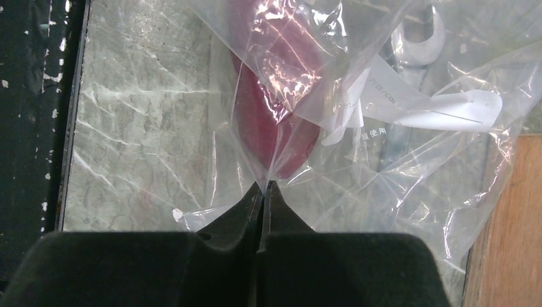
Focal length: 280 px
Input: What's the distance from my viewpoint to the point at (404,126) in inches?
Output: 8.1
Input: How far into the scene is the point at (446,203), counting from the camera in inches?
Output: 9.0
Input: Kindly provide the distance between the point at (353,192) and the point at (56,126). Use inches.
Output: 8.1
Input: whats closer to the camera the point at (109,103) or the point at (516,187)
Output: point at (109,103)
Input: How far from the camera would you say the point at (56,126) is in inches?
Output: 6.8
